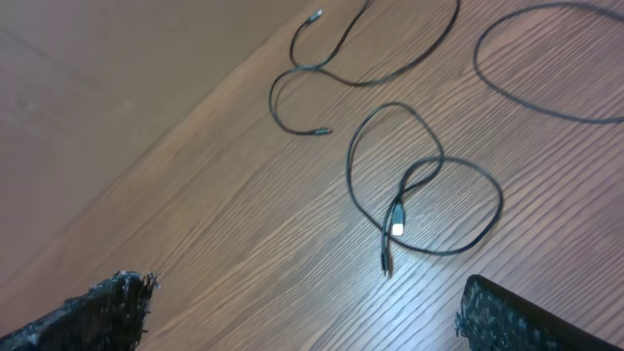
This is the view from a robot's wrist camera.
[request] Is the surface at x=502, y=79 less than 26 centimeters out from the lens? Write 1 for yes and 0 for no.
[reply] 0
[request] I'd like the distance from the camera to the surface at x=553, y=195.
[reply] The surface at x=553, y=195 sits about 37.8 centimeters away.
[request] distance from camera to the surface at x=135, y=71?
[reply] The surface at x=135, y=71 sits about 60.0 centimeters away.
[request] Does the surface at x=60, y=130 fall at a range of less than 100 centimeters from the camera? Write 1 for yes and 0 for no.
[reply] 1
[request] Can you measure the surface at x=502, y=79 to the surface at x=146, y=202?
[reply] About 68.7 centimeters.
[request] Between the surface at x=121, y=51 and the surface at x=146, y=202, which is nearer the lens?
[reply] The surface at x=121, y=51 is nearer.
